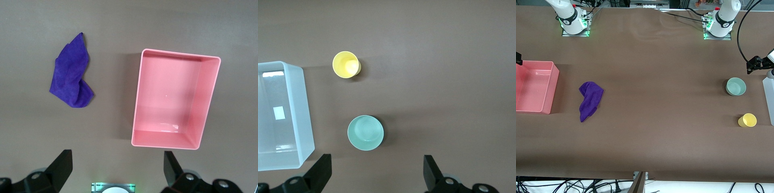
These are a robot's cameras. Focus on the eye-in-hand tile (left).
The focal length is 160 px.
| the cloth at pixel x=71, y=78 depth (inches) | 21.4 |
| closest between the point at x=177, y=18 and the point at x=213, y=138 | point at x=177, y=18 |
| more remote of the point at x=17, y=165 and the point at x=141, y=139 | point at x=17, y=165 |
| the point at x=141, y=139 to the point at x=213, y=138 dist (inches) | 12.7 |
| depth diff the point at x=36, y=150 - the point at x=236, y=44 (inches) | 3.3 |
